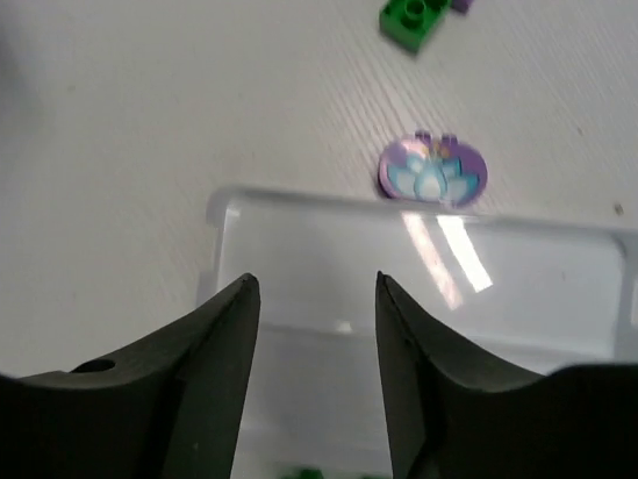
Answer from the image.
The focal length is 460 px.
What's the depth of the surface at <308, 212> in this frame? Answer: The camera is separated from the surface at <308, 212> by 30.1 cm.
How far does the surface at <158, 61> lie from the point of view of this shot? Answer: The camera is separated from the surface at <158, 61> by 31.3 cm.
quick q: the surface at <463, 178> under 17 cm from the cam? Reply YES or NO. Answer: NO
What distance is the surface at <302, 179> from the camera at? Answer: From where the picture was taken, the surface at <302, 179> is about 30.2 cm away.
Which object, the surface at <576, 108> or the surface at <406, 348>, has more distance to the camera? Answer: As for the surface at <576, 108> and the surface at <406, 348>, the farther away is the surface at <576, 108>.
